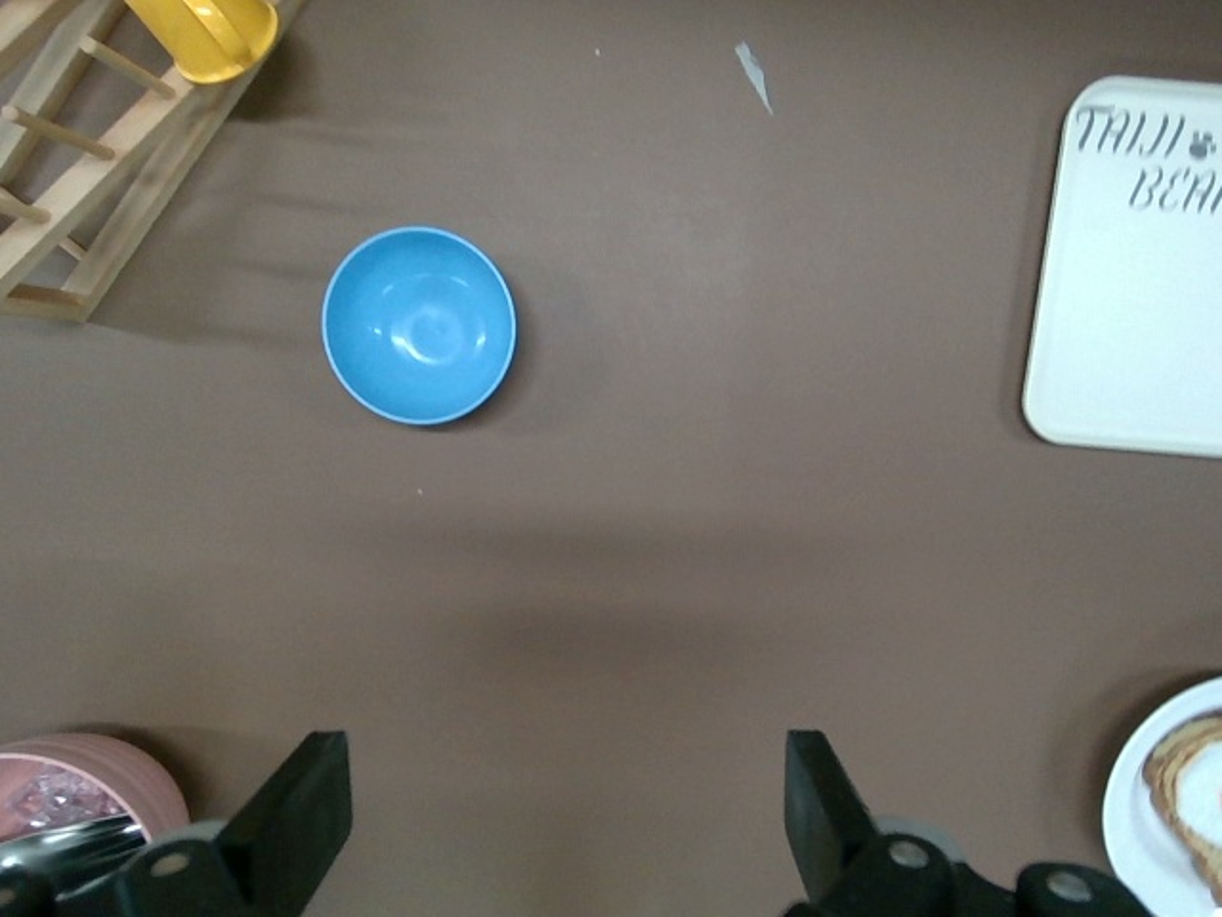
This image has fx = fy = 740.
**Should someone behind the camera, looking the same way, grab the blue bowl seen at 417,306 with their right or left hand if they want to reach across their body?**
right

**The yellow cup would end up on which side, left or right, if the picture were turned through 180°?**
right

